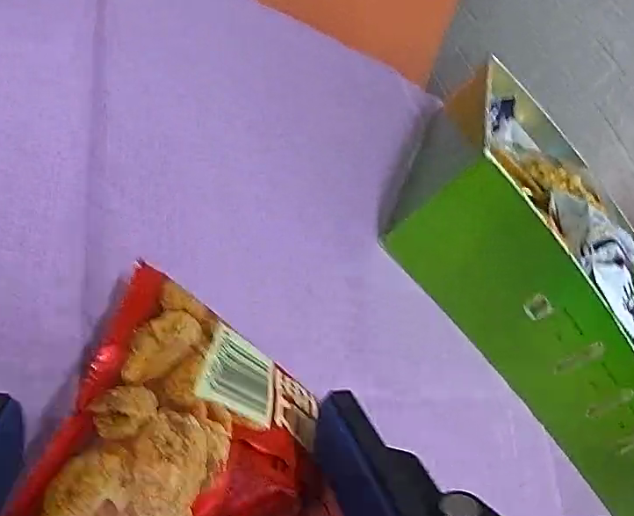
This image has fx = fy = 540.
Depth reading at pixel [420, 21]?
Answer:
670 mm
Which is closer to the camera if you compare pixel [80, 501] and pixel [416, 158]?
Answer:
pixel [80, 501]
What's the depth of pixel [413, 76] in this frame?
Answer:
716 mm
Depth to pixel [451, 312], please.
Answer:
261 mm
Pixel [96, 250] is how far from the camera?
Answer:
152 mm
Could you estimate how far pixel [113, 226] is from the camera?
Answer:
161 mm
